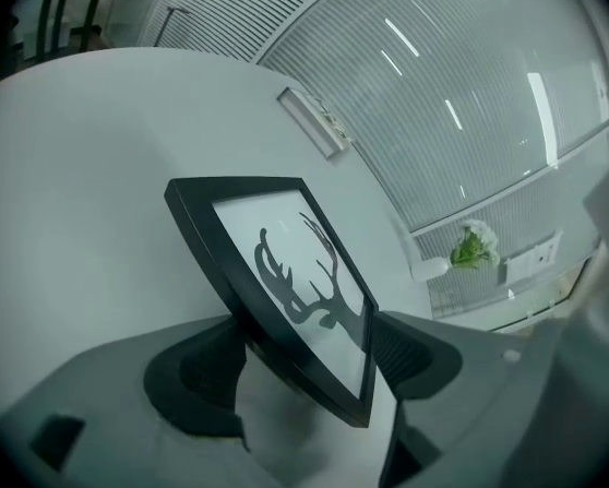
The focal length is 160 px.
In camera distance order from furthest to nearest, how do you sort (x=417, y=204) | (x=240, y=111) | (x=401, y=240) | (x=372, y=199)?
(x=417, y=204) → (x=401, y=240) → (x=372, y=199) → (x=240, y=111)

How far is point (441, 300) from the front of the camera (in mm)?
1022

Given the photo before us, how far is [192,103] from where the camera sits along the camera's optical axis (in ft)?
0.415

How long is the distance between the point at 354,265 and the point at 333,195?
0.128 m

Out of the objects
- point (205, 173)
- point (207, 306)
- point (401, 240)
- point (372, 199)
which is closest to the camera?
point (207, 306)

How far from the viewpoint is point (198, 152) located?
4.74 inches

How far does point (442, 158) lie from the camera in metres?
0.477

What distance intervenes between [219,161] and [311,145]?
0.212 metres

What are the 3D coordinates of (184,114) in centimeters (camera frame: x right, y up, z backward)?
(-12.3, 12.9, -11.8)

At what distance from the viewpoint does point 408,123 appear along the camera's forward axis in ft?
1.477

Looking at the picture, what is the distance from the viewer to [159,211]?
0.292 ft

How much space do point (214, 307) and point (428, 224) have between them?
0.895 m

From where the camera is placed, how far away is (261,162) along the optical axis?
6.81 inches

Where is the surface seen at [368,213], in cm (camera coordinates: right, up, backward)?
(14.9, 7.1, -36.3)

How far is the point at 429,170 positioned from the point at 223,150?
73.3cm

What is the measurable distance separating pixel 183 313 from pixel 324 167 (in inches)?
11.68

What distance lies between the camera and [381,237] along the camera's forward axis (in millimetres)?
367

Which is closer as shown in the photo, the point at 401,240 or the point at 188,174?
the point at 188,174

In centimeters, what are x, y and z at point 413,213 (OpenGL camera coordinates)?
(51.0, 14.1, -67.5)

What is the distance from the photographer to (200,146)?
123mm

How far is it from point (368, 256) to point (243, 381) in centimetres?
25.4

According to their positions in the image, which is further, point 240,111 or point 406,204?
point 406,204
